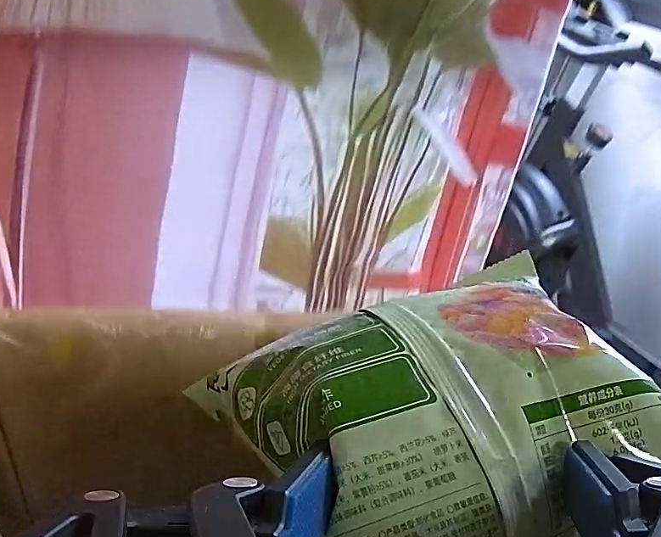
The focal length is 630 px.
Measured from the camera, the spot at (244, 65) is 42.9 centimeters away.
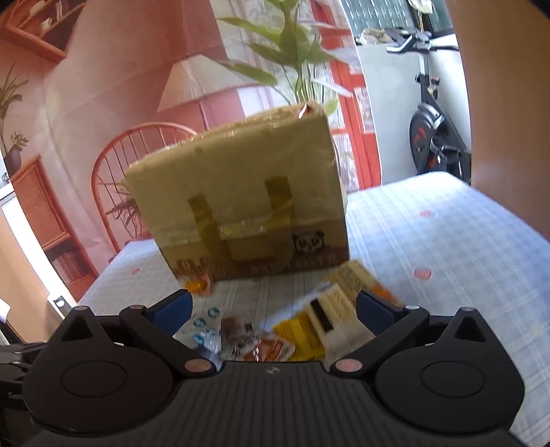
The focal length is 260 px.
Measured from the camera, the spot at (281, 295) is 33.9 centimeters away.
